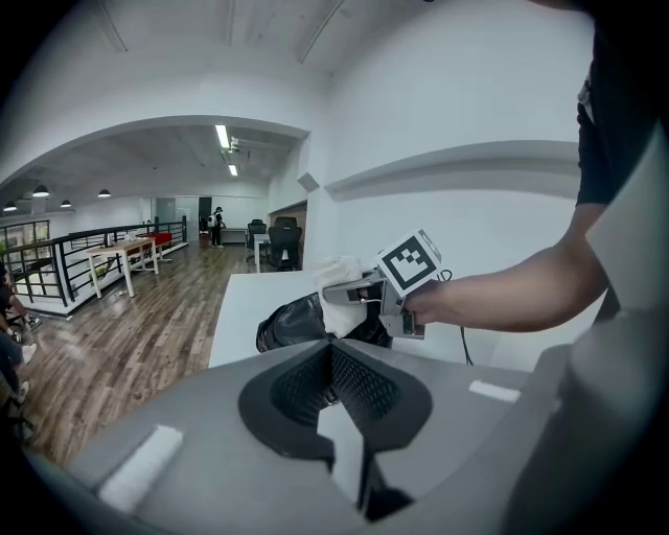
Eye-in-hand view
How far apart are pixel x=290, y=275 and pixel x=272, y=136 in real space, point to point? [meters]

3.83 m

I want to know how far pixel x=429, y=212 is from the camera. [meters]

0.79 m

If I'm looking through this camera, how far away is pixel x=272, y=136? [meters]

2.92 m

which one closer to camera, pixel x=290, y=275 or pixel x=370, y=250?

pixel x=290, y=275

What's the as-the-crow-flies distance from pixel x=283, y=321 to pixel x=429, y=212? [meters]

0.91 m

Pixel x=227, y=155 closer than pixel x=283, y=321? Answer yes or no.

no

